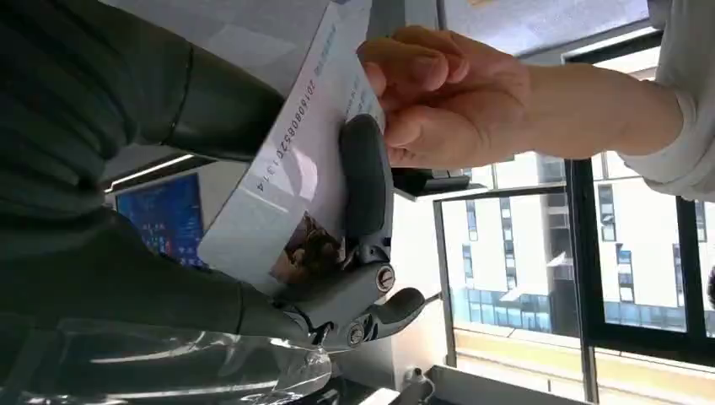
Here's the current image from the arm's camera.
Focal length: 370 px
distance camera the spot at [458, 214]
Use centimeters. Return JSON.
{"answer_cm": 400.1}

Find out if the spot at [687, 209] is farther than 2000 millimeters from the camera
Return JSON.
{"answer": true}

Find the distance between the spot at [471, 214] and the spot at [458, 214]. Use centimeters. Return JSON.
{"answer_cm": 15.3}

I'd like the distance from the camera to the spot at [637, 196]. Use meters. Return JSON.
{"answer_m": 2.824}

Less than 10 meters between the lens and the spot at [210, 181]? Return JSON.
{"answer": true}

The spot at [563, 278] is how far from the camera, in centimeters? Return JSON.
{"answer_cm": 335.5}

